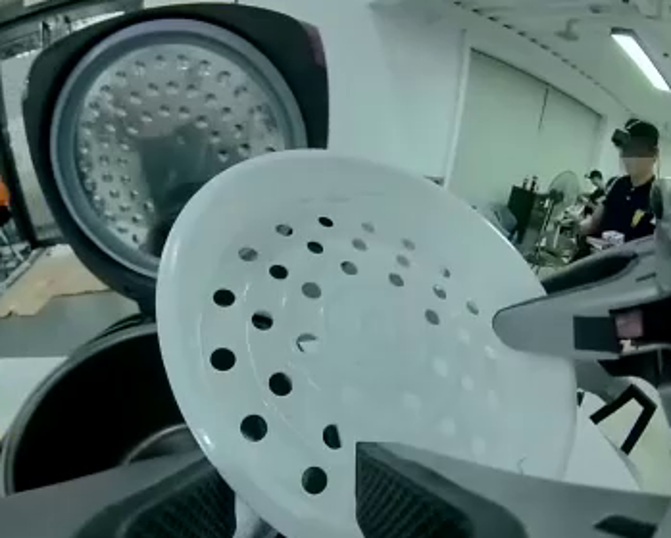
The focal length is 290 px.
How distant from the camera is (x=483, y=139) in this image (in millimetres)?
3402

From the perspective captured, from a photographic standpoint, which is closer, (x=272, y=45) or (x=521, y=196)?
(x=272, y=45)

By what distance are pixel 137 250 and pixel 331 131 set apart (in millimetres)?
2883

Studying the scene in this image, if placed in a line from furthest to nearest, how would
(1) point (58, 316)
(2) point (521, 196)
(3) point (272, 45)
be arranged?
(2) point (521, 196), (1) point (58, 316), (3) point (272, 45)

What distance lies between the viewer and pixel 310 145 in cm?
22.5

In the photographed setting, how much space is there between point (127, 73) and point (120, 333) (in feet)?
0.779

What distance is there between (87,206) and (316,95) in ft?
0.757

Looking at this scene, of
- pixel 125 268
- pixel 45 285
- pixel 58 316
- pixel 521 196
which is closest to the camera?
pixel 125 268

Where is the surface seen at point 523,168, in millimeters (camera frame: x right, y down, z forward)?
(2660, -1456, 3777)

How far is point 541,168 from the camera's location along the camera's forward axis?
152.29 inches

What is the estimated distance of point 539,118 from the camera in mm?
3543

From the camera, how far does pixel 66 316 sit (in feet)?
5.134

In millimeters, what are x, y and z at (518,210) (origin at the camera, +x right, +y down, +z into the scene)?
(2405, -806, 3601)

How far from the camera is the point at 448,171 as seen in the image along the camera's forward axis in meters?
3.378

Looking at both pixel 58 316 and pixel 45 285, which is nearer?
pixel 58 316

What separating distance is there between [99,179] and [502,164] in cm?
441.7

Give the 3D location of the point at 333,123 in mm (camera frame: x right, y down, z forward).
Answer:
(5, -1436, 2772)

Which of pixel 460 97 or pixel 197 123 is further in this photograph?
pixel 460 97

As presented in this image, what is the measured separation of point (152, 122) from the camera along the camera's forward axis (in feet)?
0.663

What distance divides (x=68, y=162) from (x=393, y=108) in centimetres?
321.9

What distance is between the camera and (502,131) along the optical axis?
11.318 ft

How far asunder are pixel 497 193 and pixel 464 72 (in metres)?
1.630

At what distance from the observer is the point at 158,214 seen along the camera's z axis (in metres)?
0.244
